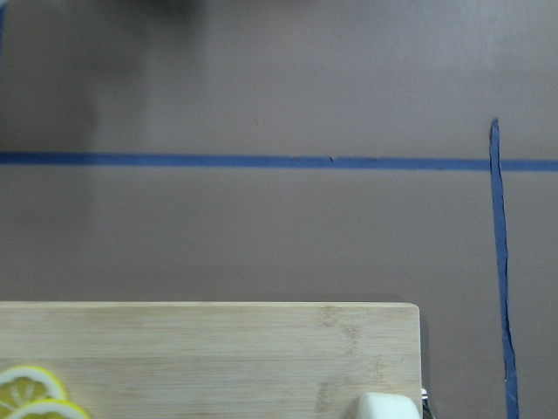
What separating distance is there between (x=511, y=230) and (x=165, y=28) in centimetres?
32.3

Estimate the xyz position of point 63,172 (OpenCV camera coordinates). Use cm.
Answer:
(-16.3, -3.0, 30.5)

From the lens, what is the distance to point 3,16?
318 millimetres

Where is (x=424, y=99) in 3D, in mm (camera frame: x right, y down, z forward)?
(120, -93, 336)

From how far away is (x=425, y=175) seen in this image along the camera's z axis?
12.86 inches

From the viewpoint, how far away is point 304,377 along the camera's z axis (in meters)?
0.282

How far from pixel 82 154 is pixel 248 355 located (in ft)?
0.636

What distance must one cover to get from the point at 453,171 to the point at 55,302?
0.316m

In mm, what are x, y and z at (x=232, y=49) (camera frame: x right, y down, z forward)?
(-38, -132, 329)

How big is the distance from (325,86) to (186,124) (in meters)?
0.116

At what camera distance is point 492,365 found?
1.017 ft

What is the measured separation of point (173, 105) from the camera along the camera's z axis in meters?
0.319

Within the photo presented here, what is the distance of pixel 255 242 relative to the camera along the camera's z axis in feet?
1.014

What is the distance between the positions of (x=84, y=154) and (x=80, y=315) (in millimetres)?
119

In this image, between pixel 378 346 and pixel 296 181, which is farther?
pixel 296 181

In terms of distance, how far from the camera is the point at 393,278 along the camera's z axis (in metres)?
0.313

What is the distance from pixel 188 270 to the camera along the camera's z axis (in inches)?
11.89

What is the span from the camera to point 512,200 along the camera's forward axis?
0.329 meters

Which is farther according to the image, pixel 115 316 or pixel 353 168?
pixel 353 168

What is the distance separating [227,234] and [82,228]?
0.107 meters

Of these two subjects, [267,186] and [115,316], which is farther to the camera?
[267,186]
